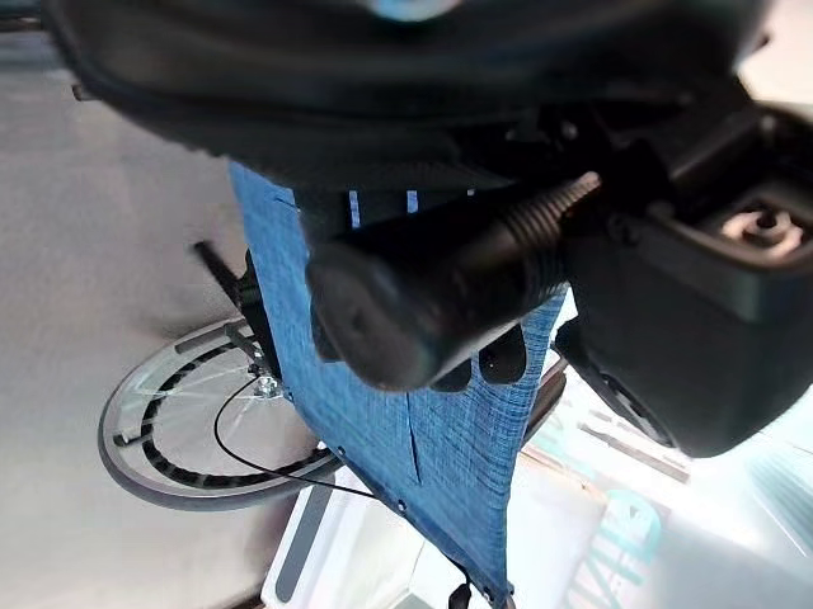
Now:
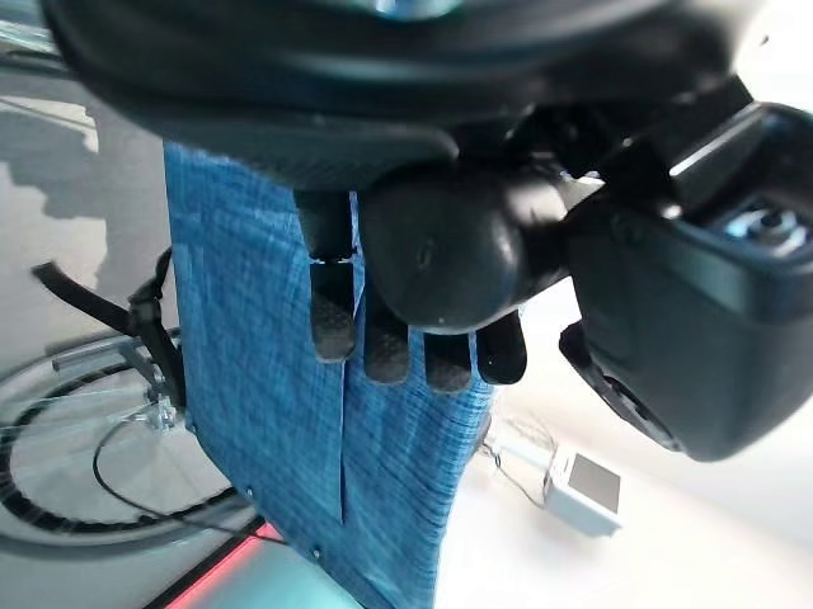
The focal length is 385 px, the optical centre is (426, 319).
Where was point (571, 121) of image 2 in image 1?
on the gripper
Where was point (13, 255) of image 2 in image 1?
[135, 261]
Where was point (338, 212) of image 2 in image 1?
on the gripper
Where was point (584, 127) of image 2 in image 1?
on the gripper
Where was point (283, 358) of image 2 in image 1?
hidden
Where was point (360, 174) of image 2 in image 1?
on the gripper
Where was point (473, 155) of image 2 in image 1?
on the gripper
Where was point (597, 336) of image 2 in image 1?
on the gripper
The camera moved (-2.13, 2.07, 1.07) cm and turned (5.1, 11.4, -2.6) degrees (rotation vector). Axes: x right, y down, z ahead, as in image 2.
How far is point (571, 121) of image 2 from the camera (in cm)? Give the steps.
Match in image 1: it moves with the camera, so can't triangulate
Depth by eye: about 6.4 cm
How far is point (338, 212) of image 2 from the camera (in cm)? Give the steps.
Match in image 1: it moves with the camera, so can't triangulate
Depth by eye: about 11.2 cm
